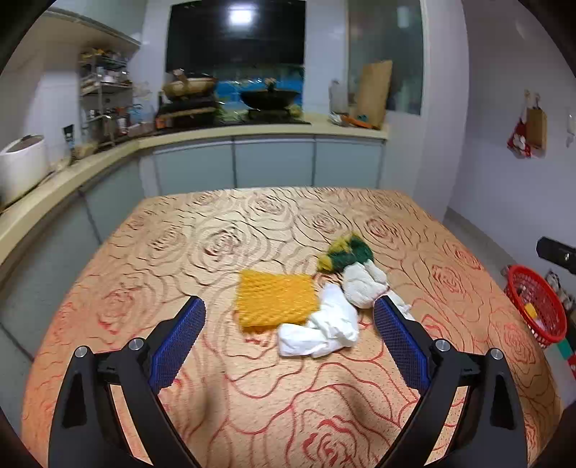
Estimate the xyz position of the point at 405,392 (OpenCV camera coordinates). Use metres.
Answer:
(0.102, 0.132, 0.137)

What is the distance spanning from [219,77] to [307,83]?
588 millimetres

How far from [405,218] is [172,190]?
93.9 centimetres

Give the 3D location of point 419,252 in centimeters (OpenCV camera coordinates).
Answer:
(20.9, 2.1, 30.7)

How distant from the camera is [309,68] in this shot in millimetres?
1165

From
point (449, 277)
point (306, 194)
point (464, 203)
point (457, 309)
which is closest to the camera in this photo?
point (457, 309)

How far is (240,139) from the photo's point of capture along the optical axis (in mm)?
868

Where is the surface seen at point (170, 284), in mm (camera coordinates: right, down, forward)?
(-144, 55, 241)

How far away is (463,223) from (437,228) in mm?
2120

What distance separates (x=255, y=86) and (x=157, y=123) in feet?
2.19

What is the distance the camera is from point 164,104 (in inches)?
31.66

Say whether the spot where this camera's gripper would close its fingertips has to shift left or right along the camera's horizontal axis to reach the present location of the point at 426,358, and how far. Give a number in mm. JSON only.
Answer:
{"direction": "right", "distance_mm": 51}

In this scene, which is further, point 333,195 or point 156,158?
point 156,158

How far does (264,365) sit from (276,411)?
0.144 feet

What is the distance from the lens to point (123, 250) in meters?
0.29

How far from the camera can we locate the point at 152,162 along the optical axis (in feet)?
2.67

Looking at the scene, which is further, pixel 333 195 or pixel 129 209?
pixel 129 209

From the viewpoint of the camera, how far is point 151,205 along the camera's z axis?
16.84 inches

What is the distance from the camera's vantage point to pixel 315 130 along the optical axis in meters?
0.91

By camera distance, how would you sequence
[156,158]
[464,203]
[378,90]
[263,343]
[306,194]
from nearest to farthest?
[263,343]
[306,194]
[156,158]
[378,90]
[464,203]

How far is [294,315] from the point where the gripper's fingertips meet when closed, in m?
0.07

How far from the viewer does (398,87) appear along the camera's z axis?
31.53 inches

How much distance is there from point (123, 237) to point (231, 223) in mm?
209

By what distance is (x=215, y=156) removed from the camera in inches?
34.55

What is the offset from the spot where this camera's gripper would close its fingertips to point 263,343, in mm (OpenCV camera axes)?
(-22, 60, 56)

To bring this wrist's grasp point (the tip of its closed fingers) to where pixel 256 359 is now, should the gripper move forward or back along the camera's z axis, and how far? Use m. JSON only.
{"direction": "forward", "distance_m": 0.041}

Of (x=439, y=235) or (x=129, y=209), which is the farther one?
(x=129, y=209)
